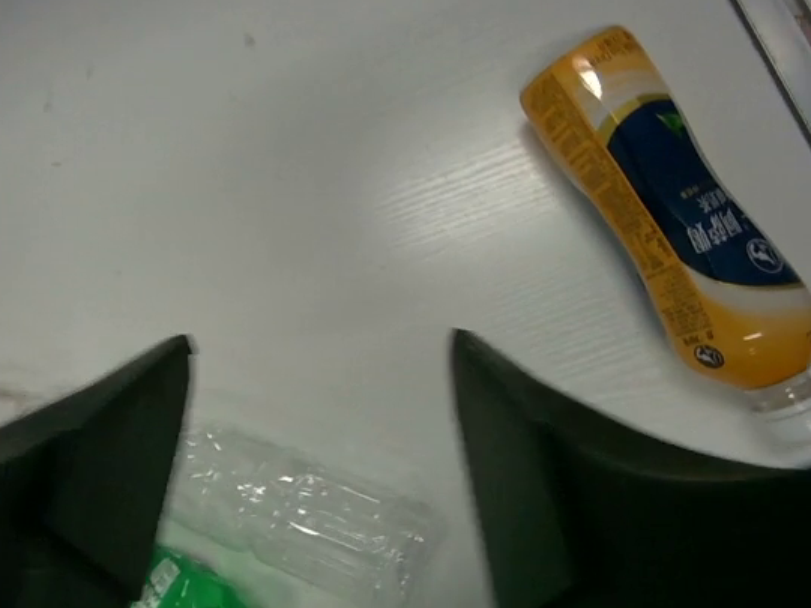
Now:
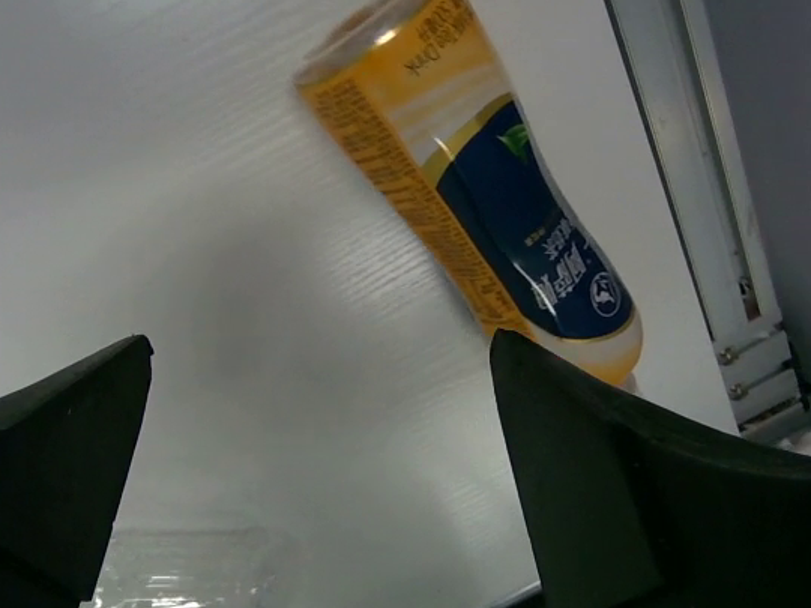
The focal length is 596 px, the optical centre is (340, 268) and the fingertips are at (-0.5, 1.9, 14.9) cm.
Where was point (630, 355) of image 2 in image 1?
[800, 314]
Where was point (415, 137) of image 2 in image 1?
[592, 108]
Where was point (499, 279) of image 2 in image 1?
[658, 225]
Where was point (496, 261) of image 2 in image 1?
[655, 208]
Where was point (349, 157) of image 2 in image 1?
[550, 138]
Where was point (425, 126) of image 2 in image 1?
[599, 101]
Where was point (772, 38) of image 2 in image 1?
out of view
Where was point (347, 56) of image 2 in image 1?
[551, 63]
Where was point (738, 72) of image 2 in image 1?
out of view
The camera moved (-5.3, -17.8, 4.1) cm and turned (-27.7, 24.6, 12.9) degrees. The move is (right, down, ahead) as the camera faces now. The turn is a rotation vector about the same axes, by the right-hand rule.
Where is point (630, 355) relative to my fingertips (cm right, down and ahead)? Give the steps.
Match in image 1: (800, 314)
Lens distortion: small
Without the rotation = (800, 314) rotated by (27.7, -24.6, -12.9) degrees = (472, -41)
Shift in y = -41 − 355 = -396 px
Pixels from centre = -41 − 268 = -309 px
Depth = (focal length × move down − pixels from centre × move ahead) ÷ shift = (596 × (-17.8) − (-309) × 4.1) ÷ (-396) = (-10608.8 − (-1266.9)) ÷ (-396) = -9341.9 ÷ (-396) = 23.6 cm
Right of the camera = (x − centre x) × depth ÷ focal length = (630 − 340) × 23.6 ÷ 596 = 11.5 cm
Down from the camera = (y − centre y) × depth ÷ focal length = (355 − 268) × 23.6 ÷ 596 = 3.4 cm
Offset = (right, down, depth) − fingertips = (11.5, 3.4, 23.6) − (-0.5, 1.9, 14.9) = (12.0, 1.5, 8.7) cm
Is that point where the fingertips would close? no
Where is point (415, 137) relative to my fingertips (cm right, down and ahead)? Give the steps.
Match in image 1: (592, 108)
Lens distortion: small
Without the rotation = (592, 108) rotated by (27.7, -24.6, -12.9) degrees = (264, -291)
Shift in y = -291 − 137 = -428 px
Pixels from centre = -291 − 268 = -559 px
Depth = (focal length × move down − pixels from centre × move ahead) ÷ shift = (596 × (-17.8) − (-559) × 4.1) ÷ (-428) = (-10608.8 − (-2291.9)) ÷ (-428) = -8316.9 ÷ (-428) = 19.4 cm
Right of the camera = (x − centre x) × depth ÷ focal length = (415 − 340) × 19.4 ÷ 596 = 2.4 cm
Down from the camera = (y − centre y) × depth ÷ focal length = (137 − 268) × 19.4 ÷ 596 = -4.3 cm
Offset = (right, down, depth) − fingertips = (2.4, -4.3, 19.4) − (-0.5, 1.9, 14.9) = (2.9, -6.2, 4.5) cm
Is that point where the fingertips would close? no
